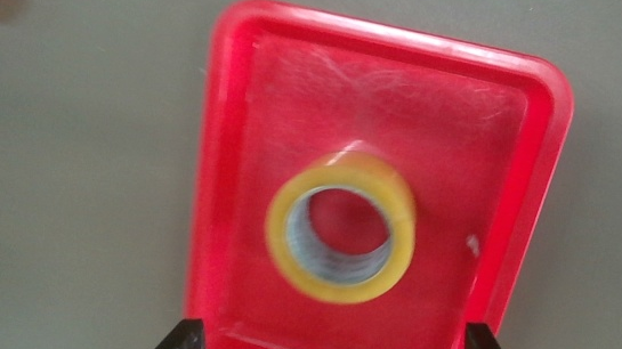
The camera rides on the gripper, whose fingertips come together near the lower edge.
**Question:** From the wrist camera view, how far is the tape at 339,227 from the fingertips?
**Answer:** Around 22.0 cm

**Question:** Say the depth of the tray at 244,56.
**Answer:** Around 34.3 cm

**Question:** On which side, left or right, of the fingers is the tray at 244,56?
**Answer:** Left

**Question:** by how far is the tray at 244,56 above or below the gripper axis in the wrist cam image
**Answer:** 12.8 cm up

